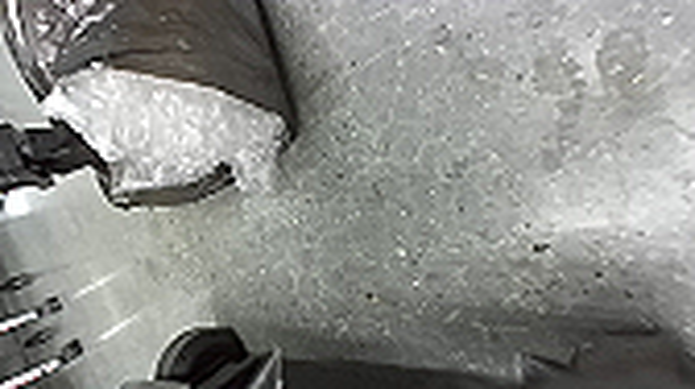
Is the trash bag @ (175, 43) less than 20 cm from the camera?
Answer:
No
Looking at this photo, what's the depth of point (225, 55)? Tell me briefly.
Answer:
The depth is 33.9 cm.
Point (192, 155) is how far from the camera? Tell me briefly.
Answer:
Depth: 37.1 cm.
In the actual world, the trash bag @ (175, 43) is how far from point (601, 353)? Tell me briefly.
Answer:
Roughly 40.0 cm.
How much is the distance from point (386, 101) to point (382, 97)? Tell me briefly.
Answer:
My estimate is 0.6 cm.
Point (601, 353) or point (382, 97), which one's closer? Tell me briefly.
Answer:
Point (601, 353), by the look of it.
